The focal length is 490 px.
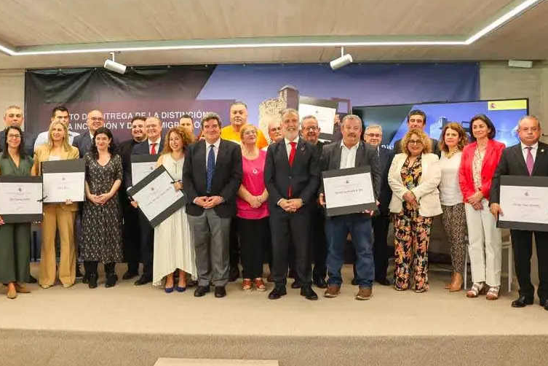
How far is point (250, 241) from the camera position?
434cm

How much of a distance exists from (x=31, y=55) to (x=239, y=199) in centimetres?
361

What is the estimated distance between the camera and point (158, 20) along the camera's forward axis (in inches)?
191

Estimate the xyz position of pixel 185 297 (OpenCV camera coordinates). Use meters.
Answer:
(-0.76, 0.97, 4.16)

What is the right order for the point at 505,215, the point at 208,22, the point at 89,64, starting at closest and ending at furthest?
the point at 505,215 < the point at 208,22 < the point at 89,64

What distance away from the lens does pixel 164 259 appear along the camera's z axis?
4.37m

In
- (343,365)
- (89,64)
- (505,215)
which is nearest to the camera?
(343,365)

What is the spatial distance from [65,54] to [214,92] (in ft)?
6.63

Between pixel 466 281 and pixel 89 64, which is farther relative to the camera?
pixel 89 64

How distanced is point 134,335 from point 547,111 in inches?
248

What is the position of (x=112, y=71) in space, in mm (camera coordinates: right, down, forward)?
(-2275, -1572, 6738)

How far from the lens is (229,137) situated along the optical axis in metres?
5.65

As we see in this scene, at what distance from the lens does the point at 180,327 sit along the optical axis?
133 inches

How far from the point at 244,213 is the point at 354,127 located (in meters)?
1.19

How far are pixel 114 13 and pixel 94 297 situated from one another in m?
2.66

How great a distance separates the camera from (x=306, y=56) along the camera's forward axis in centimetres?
642

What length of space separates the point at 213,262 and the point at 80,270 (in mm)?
1986

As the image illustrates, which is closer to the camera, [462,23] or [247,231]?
[247,231]

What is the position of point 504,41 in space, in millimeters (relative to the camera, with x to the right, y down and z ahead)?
(2661, -1646, 5917)

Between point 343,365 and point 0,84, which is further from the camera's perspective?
point 0,84

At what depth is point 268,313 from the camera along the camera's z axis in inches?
147

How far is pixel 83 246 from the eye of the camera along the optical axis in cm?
446

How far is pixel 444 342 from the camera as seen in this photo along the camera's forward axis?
11.0ft
